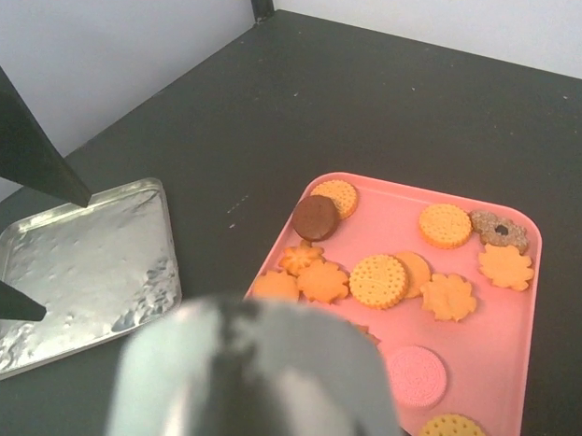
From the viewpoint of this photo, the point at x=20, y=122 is 21.8 cm away.
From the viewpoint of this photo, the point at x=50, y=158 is 23.5 cm away.
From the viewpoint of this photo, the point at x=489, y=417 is 26.6 cm away.
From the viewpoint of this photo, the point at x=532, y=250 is 33.7 cm away.
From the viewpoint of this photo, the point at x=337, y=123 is 49.2 cm away.
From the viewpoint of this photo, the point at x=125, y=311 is 36.8 cm away.
